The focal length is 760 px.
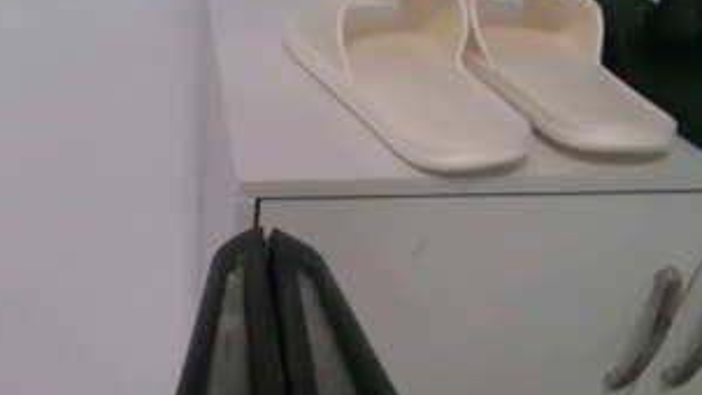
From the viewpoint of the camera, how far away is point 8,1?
453 millimetres

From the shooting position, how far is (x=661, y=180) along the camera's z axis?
0.338 metres

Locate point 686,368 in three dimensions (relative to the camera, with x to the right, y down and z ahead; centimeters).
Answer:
(16.5, 8.7, 40.3)

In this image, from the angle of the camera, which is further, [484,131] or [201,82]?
[201,82]

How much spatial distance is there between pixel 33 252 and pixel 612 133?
1.362 ft

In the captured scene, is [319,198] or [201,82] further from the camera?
[201,82]

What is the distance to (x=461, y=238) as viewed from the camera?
32.6 centimetres

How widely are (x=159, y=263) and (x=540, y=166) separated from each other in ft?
1.139

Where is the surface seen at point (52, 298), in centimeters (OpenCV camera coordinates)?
(-24.3, 8.0, 57.4)

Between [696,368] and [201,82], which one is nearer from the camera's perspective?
[696,368]

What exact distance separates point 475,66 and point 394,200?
0.100 meters

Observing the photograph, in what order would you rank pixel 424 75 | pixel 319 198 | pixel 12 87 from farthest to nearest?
pixel 12 87
pixel 424 75
pixel 319 198

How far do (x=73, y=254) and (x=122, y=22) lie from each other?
18.7cm

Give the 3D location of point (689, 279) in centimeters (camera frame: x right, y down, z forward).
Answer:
(15.2, 3.9, 37.6)

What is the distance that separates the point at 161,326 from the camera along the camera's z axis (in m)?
0.613

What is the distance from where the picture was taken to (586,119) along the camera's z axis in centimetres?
33.1

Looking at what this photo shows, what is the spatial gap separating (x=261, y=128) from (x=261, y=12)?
0.473ft

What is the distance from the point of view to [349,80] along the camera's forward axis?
0.344 metres

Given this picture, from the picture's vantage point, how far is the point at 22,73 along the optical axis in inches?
18.82

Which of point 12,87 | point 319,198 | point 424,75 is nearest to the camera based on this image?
point 319,198

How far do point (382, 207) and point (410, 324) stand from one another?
0.227 feet

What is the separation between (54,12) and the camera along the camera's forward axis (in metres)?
0.466

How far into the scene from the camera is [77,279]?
571mm
